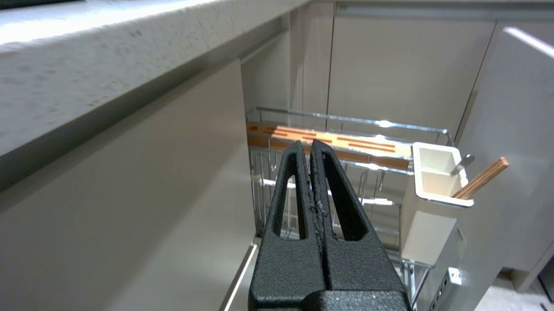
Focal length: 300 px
* **the point at (388, 14) depth estimate (inches):** 24.2
* **camera-nearest of the point at (396, 129) and the point at (134, 110):** point at (134, 110)
* **depth of the point at (182, 71) (inches):** 11.8
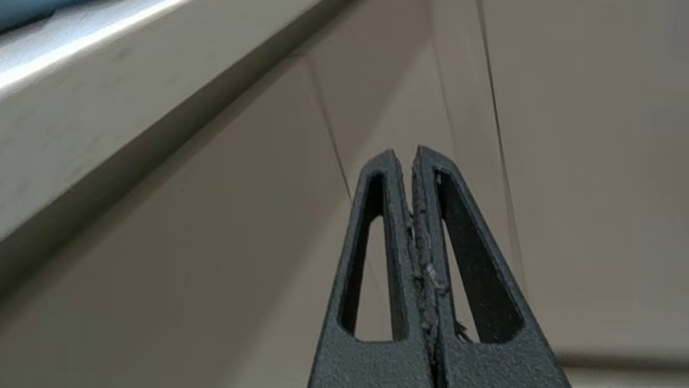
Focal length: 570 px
* **the point at (622, 134) depth estimate (inches):** 29.5
* **camera-nearest of the point at (60, 361) and the point at (503, 48):** point at (60, 361)
* **depth of the point at (380, 102) (inches):** 21.9
